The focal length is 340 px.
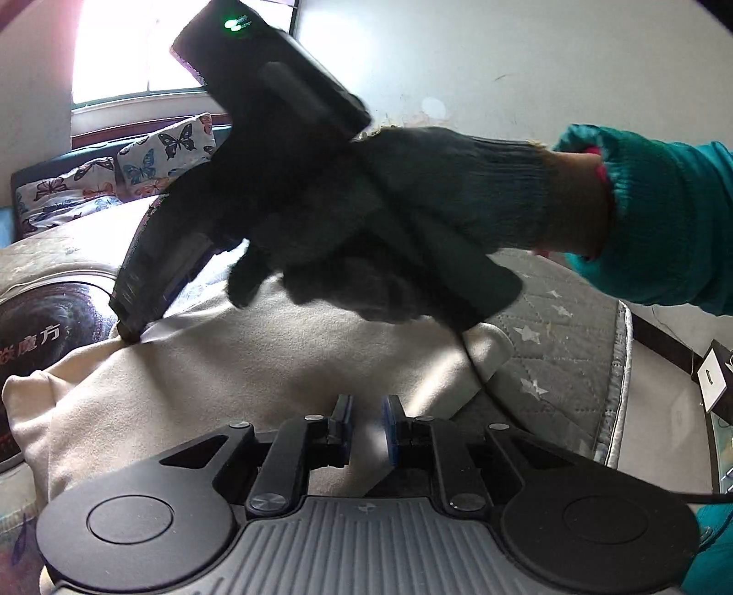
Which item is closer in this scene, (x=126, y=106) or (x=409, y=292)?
(x=409, y=292)

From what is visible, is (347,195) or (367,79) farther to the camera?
(367,79)

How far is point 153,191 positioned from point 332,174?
189.4 centimetres

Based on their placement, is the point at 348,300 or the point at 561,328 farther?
the point at 561,328

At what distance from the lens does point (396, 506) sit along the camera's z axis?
0.059m

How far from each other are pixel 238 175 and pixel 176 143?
198.1cm

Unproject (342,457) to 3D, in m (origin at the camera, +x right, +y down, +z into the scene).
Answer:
(-0.008, 0.041, 0.099)

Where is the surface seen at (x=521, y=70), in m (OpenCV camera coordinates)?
(0.929, -1.534, 1.479)

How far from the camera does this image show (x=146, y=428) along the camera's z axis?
12.9 cm

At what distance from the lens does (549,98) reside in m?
1.465

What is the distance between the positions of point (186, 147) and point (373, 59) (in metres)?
1.565

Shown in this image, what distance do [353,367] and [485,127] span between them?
2185 millimetres

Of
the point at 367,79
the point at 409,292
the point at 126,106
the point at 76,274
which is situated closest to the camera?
the point at 409,292

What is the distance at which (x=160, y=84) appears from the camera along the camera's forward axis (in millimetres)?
1822

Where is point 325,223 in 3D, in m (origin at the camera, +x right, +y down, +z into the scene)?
(-0.015, -0.036, 0.117)

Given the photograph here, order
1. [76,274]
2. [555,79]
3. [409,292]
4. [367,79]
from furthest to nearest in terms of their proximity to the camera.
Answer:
1. [367,79]
2. [555,79]
3. [76,274]
4. [409,292]

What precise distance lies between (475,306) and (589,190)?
0.090 metres

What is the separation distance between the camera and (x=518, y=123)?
65.33 inches

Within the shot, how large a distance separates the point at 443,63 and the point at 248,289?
2.431 metres

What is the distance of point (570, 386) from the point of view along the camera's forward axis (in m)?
0.215

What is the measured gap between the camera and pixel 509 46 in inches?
56.65

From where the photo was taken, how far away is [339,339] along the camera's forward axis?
0.648ft

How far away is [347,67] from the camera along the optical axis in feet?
7.223
